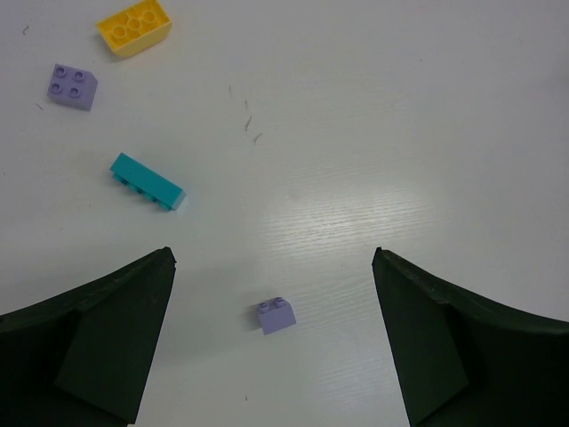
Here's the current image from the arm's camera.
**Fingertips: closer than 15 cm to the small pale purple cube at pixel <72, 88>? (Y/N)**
N

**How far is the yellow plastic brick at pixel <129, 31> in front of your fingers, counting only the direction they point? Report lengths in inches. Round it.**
11 in

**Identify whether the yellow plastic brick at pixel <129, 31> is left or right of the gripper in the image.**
left

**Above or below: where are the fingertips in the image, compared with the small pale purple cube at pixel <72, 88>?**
below

